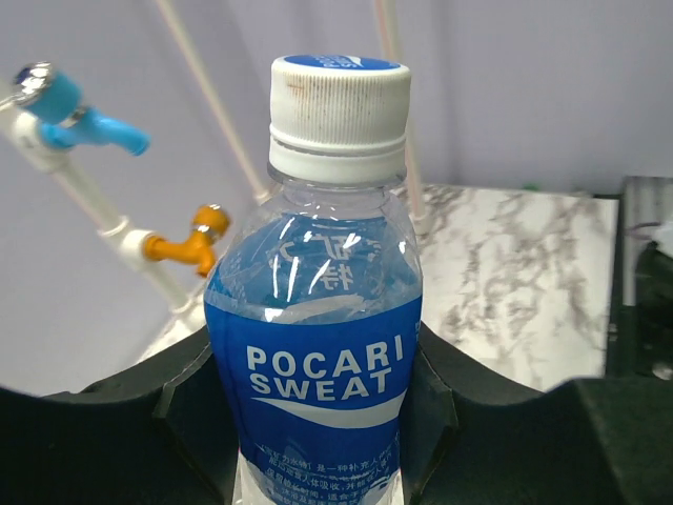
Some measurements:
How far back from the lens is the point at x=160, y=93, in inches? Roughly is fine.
It's roughly 28 in from the lens.

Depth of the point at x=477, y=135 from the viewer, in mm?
813 mm, roughly.

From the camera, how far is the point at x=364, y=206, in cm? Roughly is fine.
I'd say 9 cm.

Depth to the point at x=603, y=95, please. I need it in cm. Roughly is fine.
Close to 67 cm.

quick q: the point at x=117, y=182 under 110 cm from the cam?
Yep

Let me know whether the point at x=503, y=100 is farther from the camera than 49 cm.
Yep

